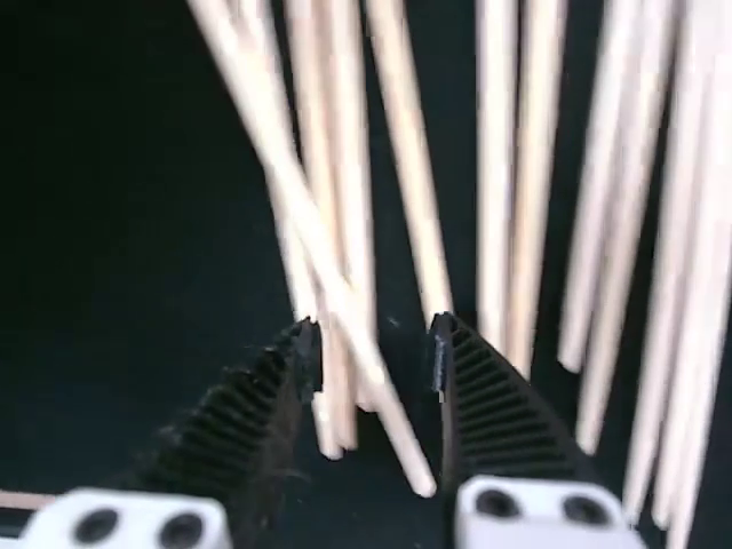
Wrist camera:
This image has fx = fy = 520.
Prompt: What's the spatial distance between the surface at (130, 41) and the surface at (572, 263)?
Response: Around 4.7 inches

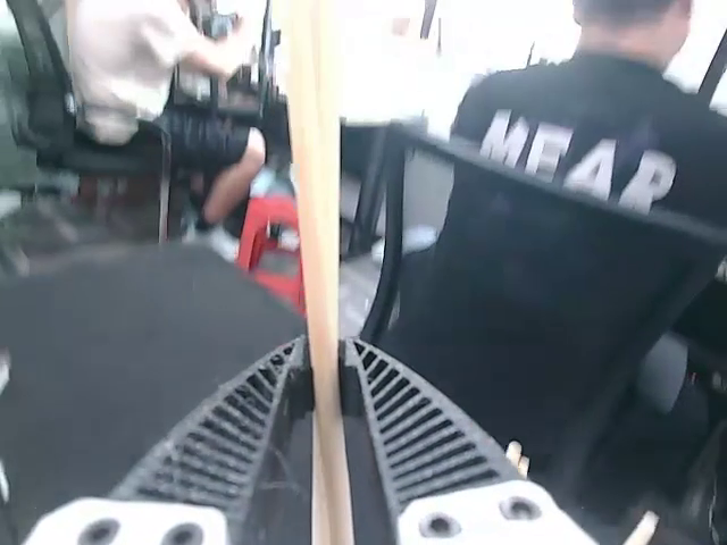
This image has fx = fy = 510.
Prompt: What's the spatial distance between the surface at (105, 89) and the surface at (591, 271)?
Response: Around 51.8 inches

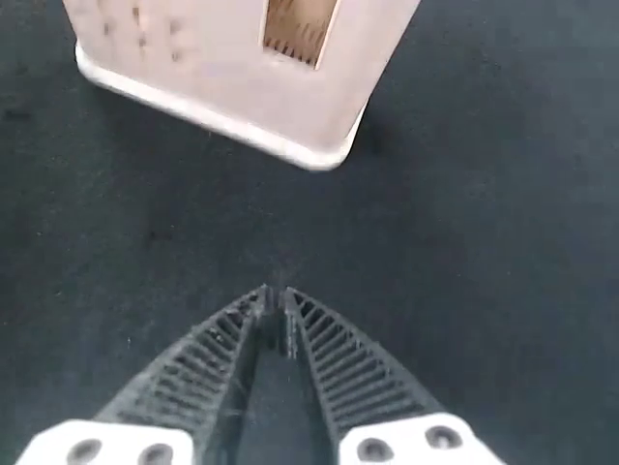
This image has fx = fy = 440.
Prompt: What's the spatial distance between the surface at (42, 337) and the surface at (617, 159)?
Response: Around 11.6 inches

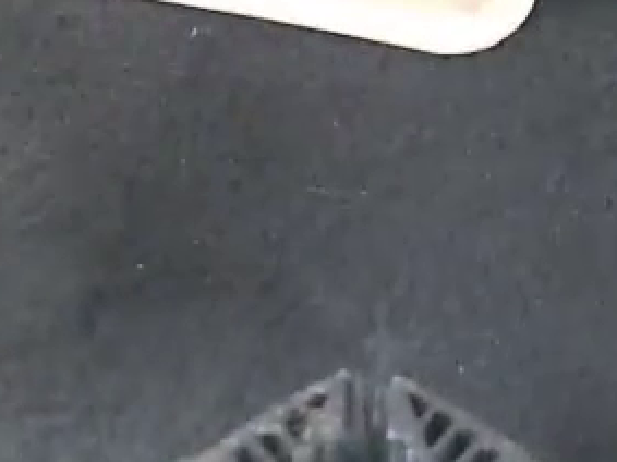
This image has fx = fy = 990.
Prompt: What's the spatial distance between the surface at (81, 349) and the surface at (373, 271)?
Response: Around 2.1 inches

